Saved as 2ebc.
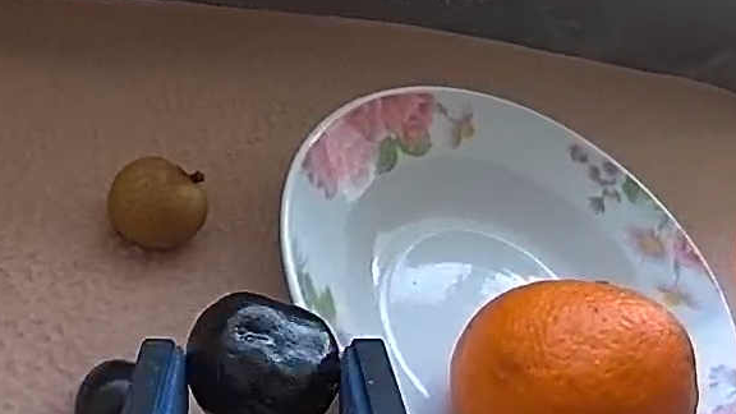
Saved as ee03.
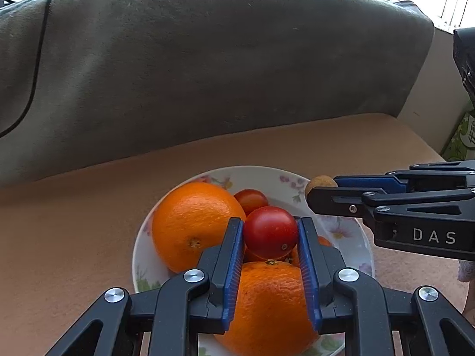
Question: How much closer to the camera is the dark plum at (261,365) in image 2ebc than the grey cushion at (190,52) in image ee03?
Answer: 0.094 m.

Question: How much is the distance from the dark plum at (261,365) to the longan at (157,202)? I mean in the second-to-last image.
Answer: 0.120 m.

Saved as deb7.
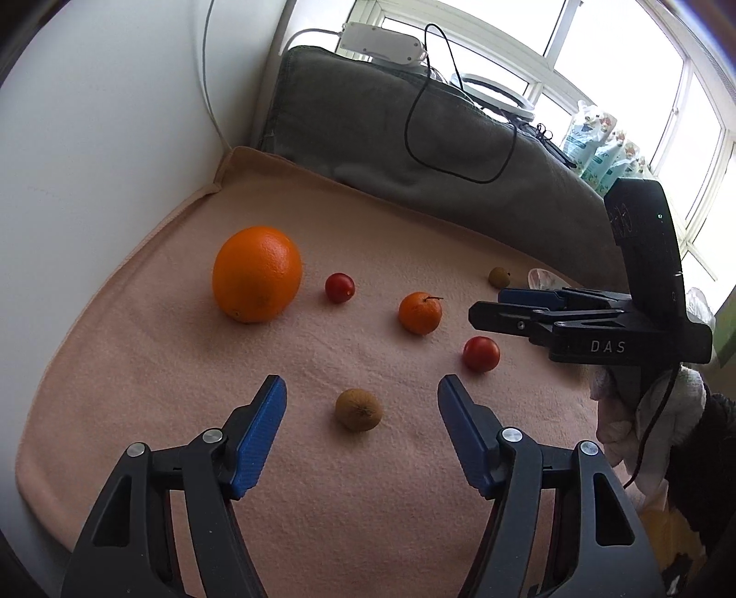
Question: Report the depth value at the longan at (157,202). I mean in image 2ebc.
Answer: 0.228 m.

